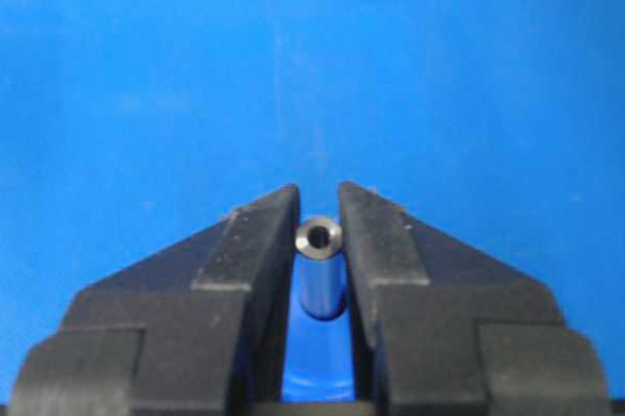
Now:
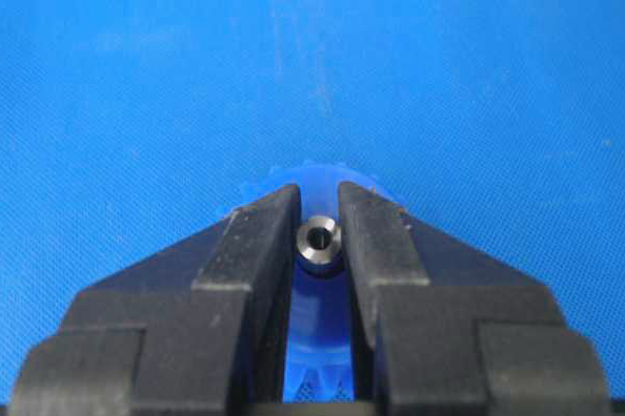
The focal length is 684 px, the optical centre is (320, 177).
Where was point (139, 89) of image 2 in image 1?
[152, 147]
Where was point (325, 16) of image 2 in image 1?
[321, 81]
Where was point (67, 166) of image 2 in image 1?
[86, 216]
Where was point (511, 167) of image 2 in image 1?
[489, 220]
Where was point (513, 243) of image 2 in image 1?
hidden
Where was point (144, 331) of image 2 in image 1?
on the gripper
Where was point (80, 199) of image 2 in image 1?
[97, 246]
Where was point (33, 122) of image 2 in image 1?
[56, 176]
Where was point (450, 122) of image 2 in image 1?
[434, 178]
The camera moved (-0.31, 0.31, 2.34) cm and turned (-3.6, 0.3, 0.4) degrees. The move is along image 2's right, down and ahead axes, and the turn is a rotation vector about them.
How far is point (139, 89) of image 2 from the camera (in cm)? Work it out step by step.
Match in image 1: (152, 147)
Lens distortion: small
Corrected for the turn = (152, 147) rotated by (3.6, -0.3, -0.4) degrees = (147, 105)
Shift in y = 105 - 89 = 16 px
Pixels from centre = 105 - 177 = -72 px
Depth = (focal length * move down - pixels from centre * move ahead) / shift = (684 * 0.31 - (-72) * 2.34) / 16 = (212.04 - (-168.48)) / 16 = 380.52 / 16 = 23.8 cm
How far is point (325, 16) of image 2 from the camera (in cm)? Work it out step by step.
Match in image 1: (321, 81)
Lens distortion: small
Corrected for the turn = (321, 81) rotated by (3.6, -0.3, -0.4) degrees = (317, 37)
Shift in y = 37 - 16 = 21 px
Pixels from centre = 37 - 177 = -140 px
Depth = (focal length * move down - pixels from centre * move ahead) / shift = (684 * 0.31 - (-140) * 2.34) / 21 = (212.04 - (-327.6)) / 21 = 539.64 / 21 = 25.7 cm
